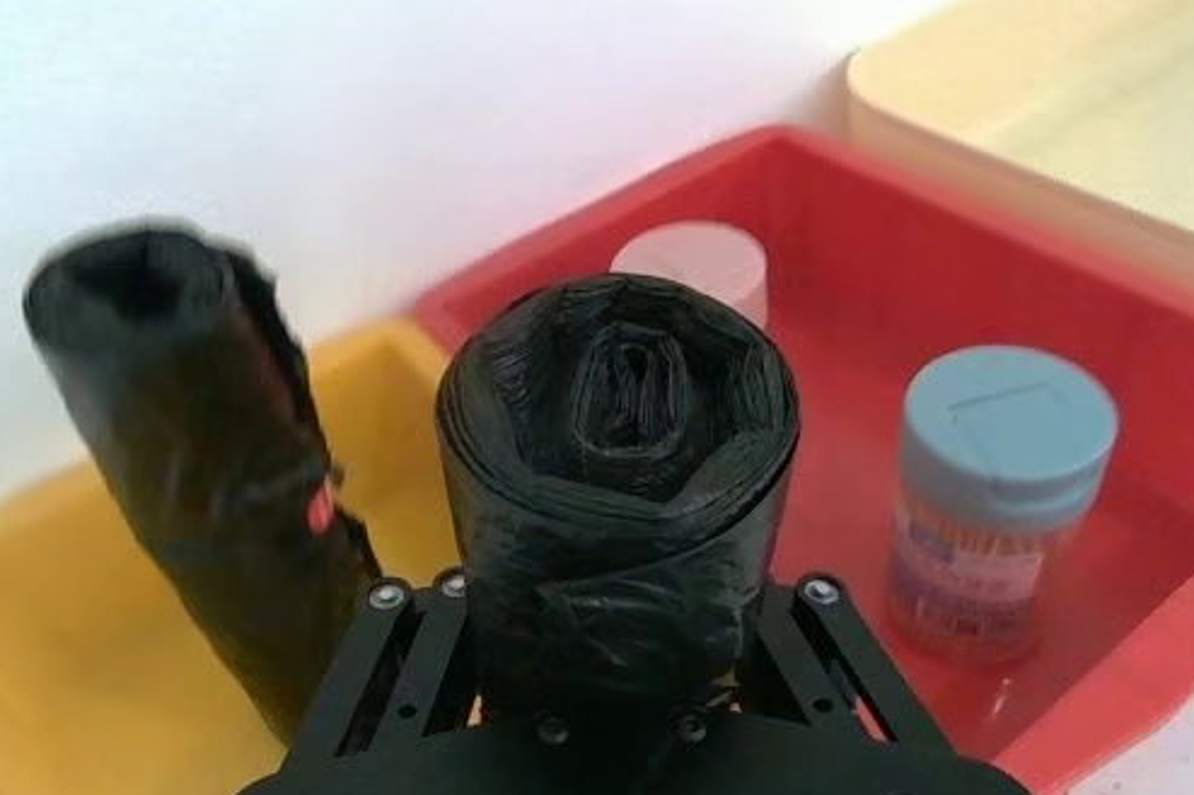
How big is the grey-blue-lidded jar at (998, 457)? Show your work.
Actual span ≈ 9.0 cm
Edge pixels: (937, 650), (1032, 350)
Span in the image = √((1032 − 937)² + (650 − 350)²) = 315 px
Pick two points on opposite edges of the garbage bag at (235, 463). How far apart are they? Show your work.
Actual span ≈ 4.5 cm
Edge pixels: (127, 518), (317, 423)
Span in the image = √((317 − 127)² + (518 − 423)²) = 212 px
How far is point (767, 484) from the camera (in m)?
0.11
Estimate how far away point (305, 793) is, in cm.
10.9
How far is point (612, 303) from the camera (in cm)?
12.2
